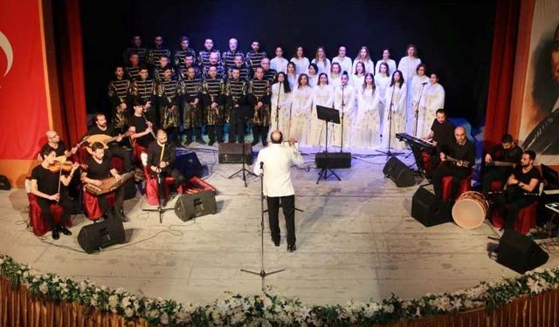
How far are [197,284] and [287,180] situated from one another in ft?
5.79

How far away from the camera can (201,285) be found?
823cm

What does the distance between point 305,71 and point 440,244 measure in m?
5.84

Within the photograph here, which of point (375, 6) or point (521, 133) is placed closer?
point (521, 133)

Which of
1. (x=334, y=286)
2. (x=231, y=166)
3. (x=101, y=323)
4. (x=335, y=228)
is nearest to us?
(x=101, y=323)

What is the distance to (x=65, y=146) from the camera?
11.3 m

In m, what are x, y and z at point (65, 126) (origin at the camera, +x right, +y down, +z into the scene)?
(-3.63, -0.64, 11.47)

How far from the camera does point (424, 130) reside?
1389 cm

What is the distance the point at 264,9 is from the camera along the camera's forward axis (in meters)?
14.8

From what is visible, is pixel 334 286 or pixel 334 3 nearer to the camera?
pixel 334 286

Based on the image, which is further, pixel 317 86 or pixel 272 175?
pixel 317 86

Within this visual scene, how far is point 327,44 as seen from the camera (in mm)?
14938

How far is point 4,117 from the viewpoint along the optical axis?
1135cm

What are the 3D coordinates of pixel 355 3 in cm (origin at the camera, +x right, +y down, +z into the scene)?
(166, -348, 1468)

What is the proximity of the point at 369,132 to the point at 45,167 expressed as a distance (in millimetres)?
6928

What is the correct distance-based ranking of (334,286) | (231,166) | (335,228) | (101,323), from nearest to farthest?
(101,323) → (334,286) → (335,228) → (231,166)

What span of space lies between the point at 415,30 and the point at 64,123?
7766mm

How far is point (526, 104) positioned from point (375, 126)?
3700 millimetres

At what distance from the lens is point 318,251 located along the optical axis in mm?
9164

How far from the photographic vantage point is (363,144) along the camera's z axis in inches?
559

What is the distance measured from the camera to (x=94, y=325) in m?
6.82

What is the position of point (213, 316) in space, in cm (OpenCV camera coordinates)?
(-63, 146, 643)

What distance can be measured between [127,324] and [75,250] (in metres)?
2.88
